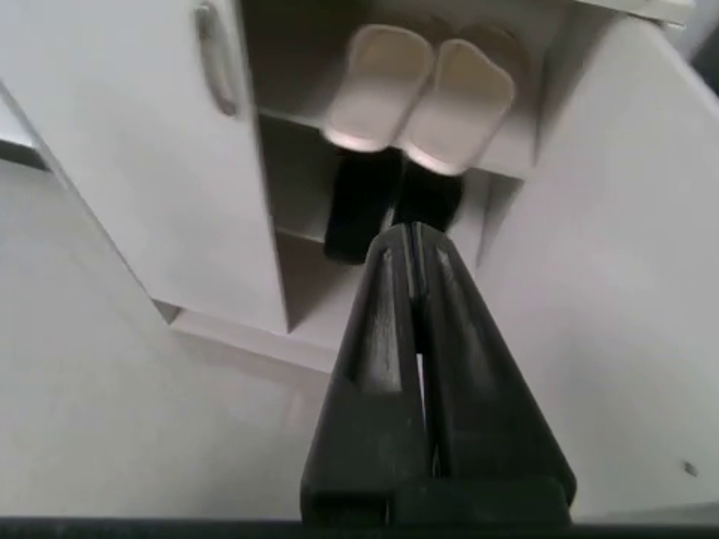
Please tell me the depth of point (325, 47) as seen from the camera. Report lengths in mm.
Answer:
About 537 mm
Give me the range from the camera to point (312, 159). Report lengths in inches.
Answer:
About 30.1 in
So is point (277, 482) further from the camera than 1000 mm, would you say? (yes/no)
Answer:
No
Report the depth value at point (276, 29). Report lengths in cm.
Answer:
About 53.9 cm
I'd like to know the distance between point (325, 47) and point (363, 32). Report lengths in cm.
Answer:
About 5.0 cm
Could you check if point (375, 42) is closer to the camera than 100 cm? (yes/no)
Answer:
Yes
